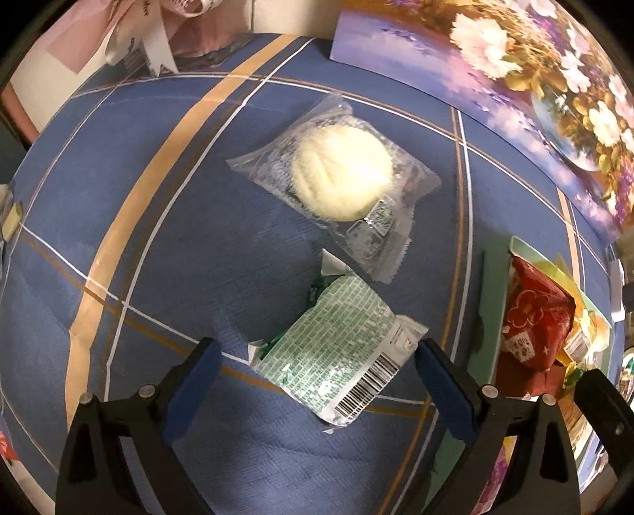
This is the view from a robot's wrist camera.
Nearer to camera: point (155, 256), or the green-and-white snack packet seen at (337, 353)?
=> The green-and-white snack packet seen at (337, 353) is closer.
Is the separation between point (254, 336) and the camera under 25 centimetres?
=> Yes.
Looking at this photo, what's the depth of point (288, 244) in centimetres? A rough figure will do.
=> Maybe 13 centimetres.
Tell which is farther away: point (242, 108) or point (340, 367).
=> Point (242, 108) is farther.
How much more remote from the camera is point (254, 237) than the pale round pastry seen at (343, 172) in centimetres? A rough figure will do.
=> Point (254, 237) is farther by 2 centimetres.
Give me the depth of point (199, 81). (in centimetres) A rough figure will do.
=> I'd say 17 centimetres.
